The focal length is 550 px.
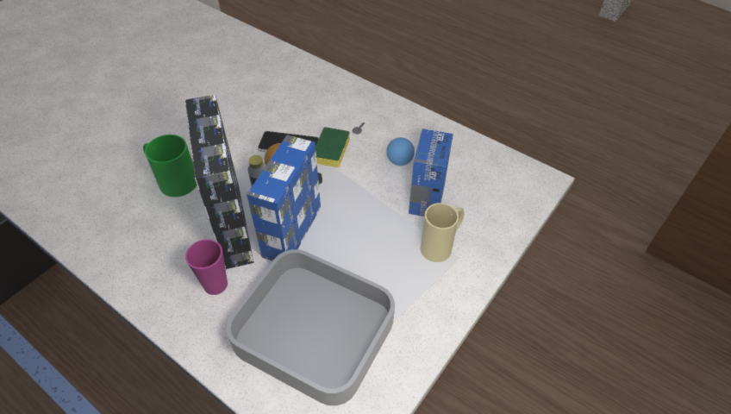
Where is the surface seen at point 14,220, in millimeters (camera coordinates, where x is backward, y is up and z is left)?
(-1211, -29, 767)

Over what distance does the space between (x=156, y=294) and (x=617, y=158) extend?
2.00m

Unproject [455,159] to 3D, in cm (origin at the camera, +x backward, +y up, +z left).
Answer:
(-133.7, 11.5, -21.7)

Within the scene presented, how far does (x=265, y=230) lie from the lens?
1065mm

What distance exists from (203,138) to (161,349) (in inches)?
15.57

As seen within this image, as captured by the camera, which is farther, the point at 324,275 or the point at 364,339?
the point at 324,275

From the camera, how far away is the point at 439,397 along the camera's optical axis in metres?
1.70

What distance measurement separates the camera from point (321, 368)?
99.2 cm

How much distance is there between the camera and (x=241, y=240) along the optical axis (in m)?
1.07

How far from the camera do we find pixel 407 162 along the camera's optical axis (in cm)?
129.2

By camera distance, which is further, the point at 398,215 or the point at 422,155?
the point at 398,215

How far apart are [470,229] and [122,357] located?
1.24 meters

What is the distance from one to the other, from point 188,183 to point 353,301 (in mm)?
473

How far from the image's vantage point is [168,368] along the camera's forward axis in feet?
5.77

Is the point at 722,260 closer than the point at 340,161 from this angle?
No

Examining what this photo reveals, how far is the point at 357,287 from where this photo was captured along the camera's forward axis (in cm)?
107.5

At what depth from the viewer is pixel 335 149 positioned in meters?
1.31
